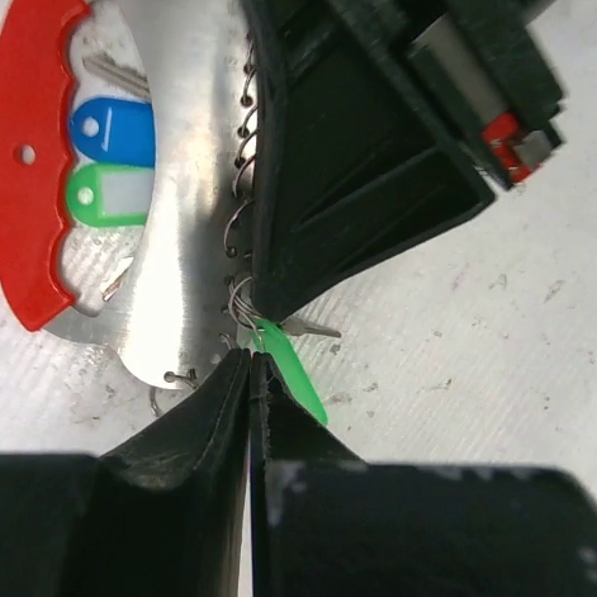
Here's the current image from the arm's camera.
### The blue tag near (110, 124) width? Use cm.
2.8 centimetres

### how far away is the blue tag near (110, 124) from the camera in this shot
Use cm.
18.3 centimetres

### Along the viewing direction, how far away is the green tag near (268, 336)? Use cm.
19.3 centimetres

